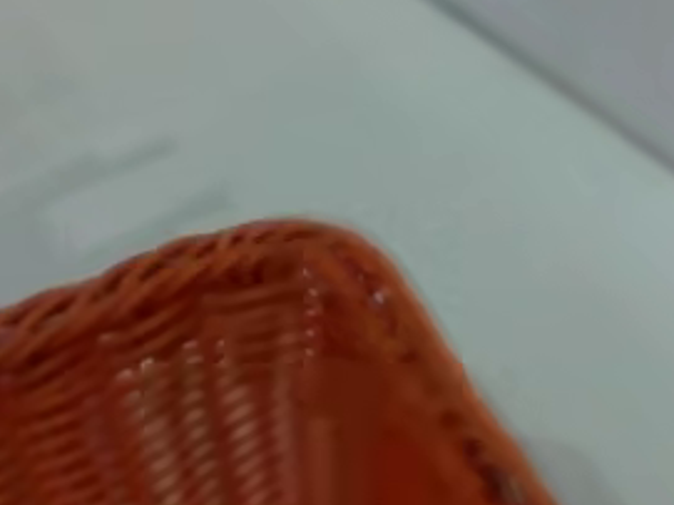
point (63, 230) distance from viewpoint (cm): 58.1
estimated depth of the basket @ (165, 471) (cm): 37.7
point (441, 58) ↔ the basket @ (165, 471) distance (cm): 28.5
